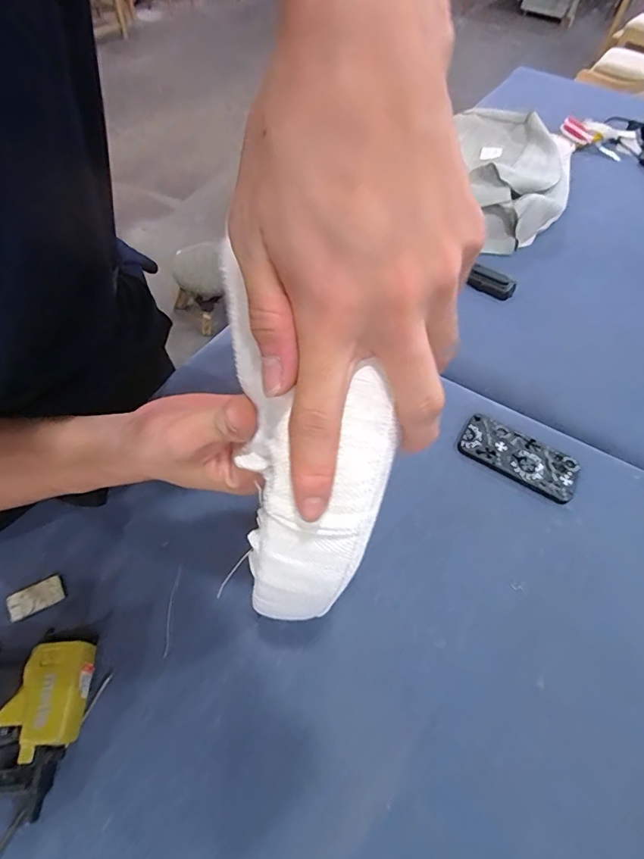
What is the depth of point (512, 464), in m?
0.64
